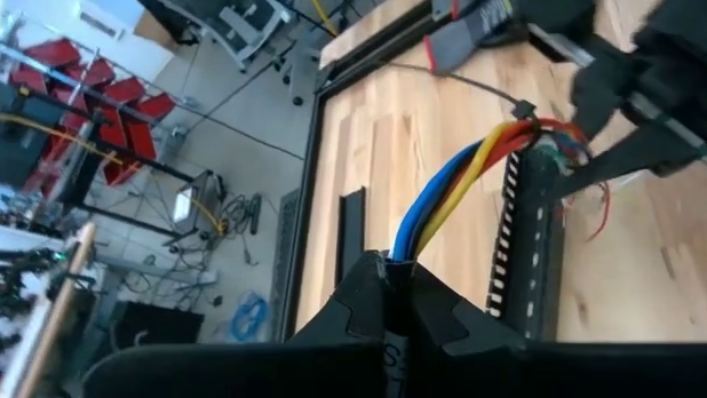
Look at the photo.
the surface at (247, 180) or the surface at (696, 108) farther away = The surface at (247, 180).
3D distance between the surface at (696, 108) and the surface at (399, 77) = 49.3 centimeters.
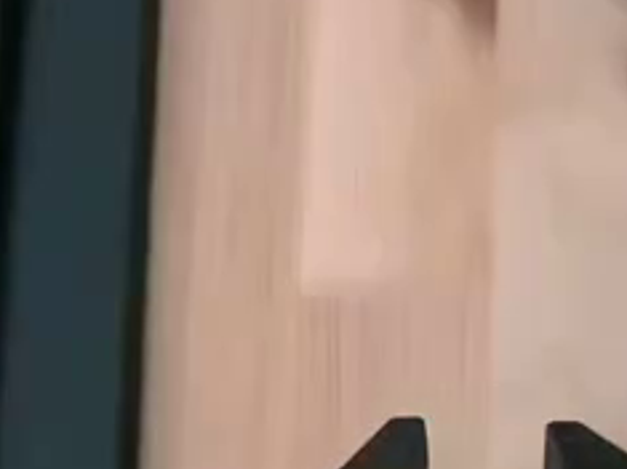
the surface at (150, 379) or the surface at (620, 217) farther away = The surface at (150, 379).
3D distance between the surface at (150, 379) and the surface at (620, 217) = 11.6 centimeters.
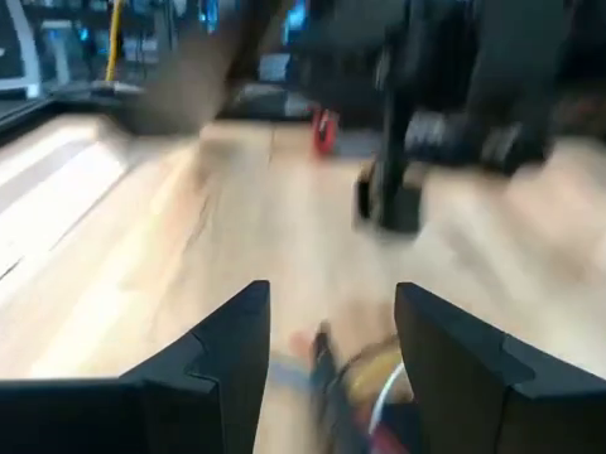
the surface at (564, 351) or the surface at (306, 241) farther away = The surface at (306, 241).
3D distance between the surface at (511, 371) and the surface at (564, 351) = 20.0 centimeters.
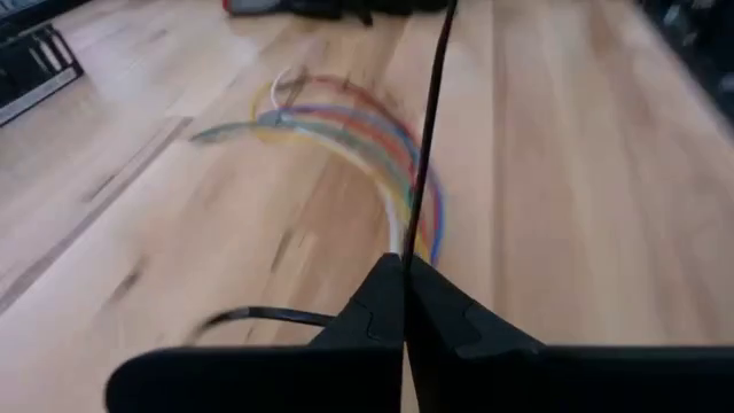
the surface at (609, 53) or the surface at (120, 166) farther away = The surface at (609, 53).
3D distance between the surface at (469, 41) and the surface at (226, 180) = 26.1 centimeters.
